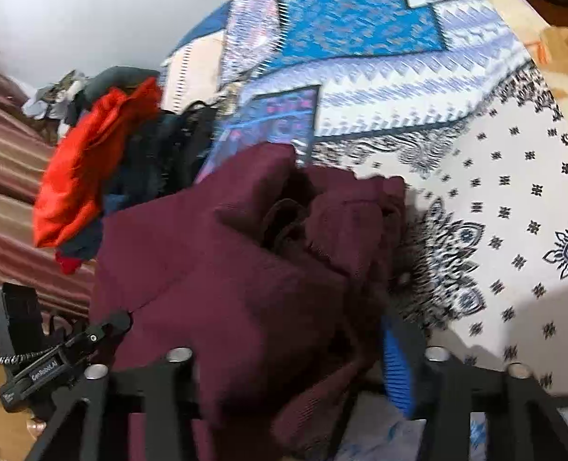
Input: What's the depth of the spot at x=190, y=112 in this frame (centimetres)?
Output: Maybe 52.8 cm.
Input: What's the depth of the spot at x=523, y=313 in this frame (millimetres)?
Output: 94 mm or so.
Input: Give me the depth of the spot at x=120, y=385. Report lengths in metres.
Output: About 0.069 m.
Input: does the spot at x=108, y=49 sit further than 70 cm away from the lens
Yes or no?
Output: Yes
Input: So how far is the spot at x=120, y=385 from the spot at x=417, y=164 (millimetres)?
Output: They're about 230 mm apart.
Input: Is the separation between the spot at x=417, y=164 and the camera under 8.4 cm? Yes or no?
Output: No
